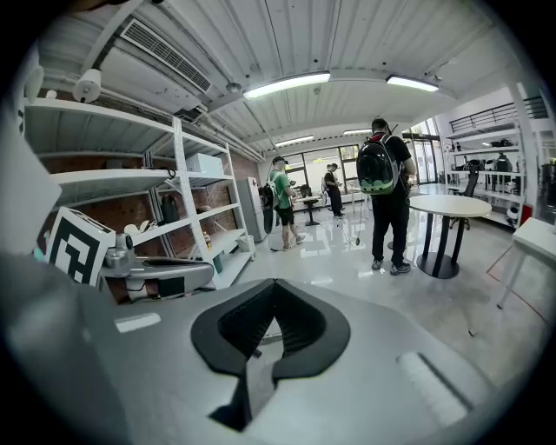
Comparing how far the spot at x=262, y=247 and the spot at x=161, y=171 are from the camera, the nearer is the spot at x=161, y=171.
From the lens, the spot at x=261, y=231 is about 2.88 meters away.
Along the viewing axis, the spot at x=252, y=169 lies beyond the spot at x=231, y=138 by 1.94 meters.
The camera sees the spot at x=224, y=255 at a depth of 2.04 meters.
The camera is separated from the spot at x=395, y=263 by 1.04 meters.
